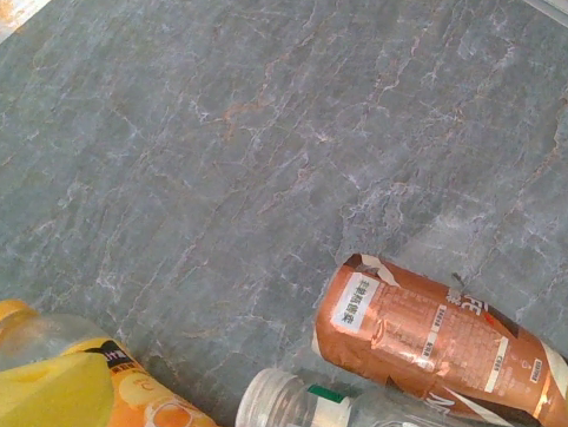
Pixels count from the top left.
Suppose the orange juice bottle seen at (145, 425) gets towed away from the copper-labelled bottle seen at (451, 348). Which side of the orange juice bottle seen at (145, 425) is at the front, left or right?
left

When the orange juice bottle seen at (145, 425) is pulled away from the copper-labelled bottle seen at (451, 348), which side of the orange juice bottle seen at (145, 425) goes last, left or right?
right

